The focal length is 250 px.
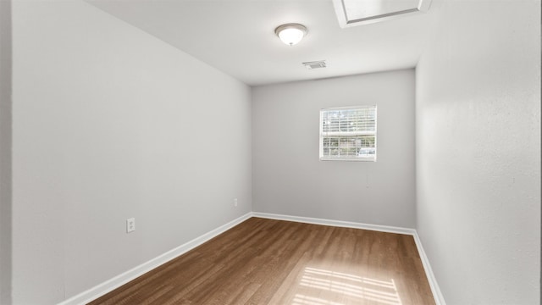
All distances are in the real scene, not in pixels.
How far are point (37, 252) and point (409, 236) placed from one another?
159 inches

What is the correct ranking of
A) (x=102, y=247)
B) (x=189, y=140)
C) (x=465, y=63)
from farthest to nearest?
1. (x=189, y=140)
2. (x=102, y=247)
3. (x=465, y=63)

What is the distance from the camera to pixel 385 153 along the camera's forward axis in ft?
12.7

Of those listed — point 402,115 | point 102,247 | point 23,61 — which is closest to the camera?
point 23,61

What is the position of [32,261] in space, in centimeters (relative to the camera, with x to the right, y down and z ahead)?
(-161, 73, 171)

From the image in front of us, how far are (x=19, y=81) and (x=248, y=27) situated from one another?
1767 mm

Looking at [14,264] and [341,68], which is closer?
[14,264]

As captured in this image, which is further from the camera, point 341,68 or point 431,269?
point 341,68

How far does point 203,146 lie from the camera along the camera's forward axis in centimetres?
344

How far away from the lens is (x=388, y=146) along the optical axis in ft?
12.6

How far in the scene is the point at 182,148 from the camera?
3053mm

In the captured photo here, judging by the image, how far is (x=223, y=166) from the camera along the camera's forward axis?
3.87m

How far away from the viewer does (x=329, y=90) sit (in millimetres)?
4164

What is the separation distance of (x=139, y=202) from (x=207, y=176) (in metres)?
1.11

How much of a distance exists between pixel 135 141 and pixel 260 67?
198 cm

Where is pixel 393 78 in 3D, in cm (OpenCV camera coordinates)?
(183, -111, 379)

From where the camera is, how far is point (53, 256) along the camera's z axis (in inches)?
71.8

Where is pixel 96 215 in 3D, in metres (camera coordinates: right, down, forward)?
(-1.45, 0.53, 2.11)

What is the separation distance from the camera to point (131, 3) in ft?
6.67

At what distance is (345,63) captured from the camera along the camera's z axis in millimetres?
3424

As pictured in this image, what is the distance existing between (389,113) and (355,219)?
171cm

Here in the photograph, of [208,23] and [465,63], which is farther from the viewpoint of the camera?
[208,23]

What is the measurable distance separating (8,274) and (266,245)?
2.37 m
